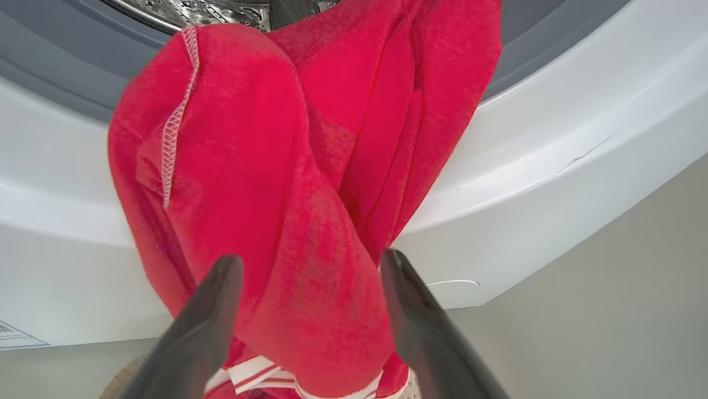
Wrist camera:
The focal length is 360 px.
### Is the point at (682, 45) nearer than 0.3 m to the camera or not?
yes

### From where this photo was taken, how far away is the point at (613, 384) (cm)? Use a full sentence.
The distance from the camera to the point at (613, 384) is 48.6 cm.

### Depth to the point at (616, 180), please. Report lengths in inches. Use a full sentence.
From the viewpoint of this photo, the point at (616, 180) is 10.3 in away.

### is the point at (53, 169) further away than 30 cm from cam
no

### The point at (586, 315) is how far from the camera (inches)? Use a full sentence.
The distance from the camera to the point at (586, 315) is 21.1 in.

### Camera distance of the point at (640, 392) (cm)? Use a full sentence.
From the viewpoint of this photo, the point at (640, 392) is 48.8 cm away.

